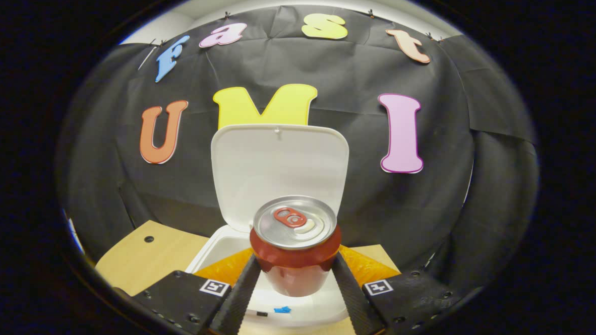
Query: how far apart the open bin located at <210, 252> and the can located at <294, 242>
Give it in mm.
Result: 179 mm
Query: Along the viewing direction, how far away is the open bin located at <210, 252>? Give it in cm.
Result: 18.0 cm
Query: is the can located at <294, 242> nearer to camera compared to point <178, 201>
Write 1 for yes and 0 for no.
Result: 1
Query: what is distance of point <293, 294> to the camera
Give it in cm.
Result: 11.3 cm
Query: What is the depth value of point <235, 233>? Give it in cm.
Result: 23.9 cm
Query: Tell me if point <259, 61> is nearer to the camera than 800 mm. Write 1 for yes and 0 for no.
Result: 1
